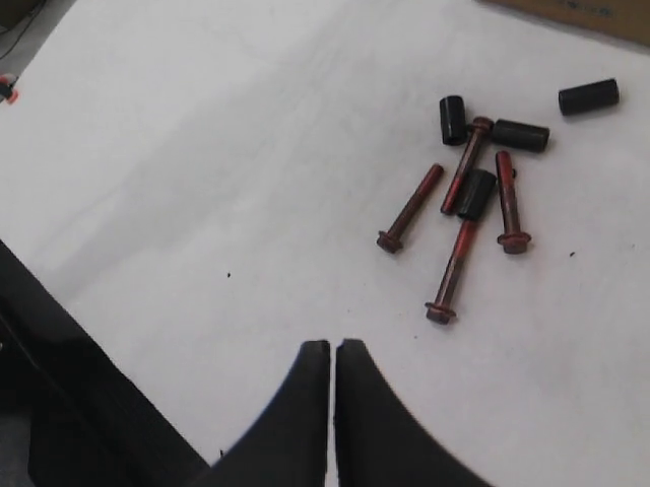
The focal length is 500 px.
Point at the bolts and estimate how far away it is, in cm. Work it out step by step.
Position in the image: (410, 209)
Edge pixels: (384, 250), (432, 165)
Span in the image = sqrt((432 - 384)^2 + (250 - 165)^2) = 98 px
Real span: about 7.1 cm
Depth = focal length * real span / span in the image = 500 * 7.1 / 98 = 36.2 cm
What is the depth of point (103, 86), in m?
0.558
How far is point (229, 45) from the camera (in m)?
0.497
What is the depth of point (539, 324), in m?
0.306
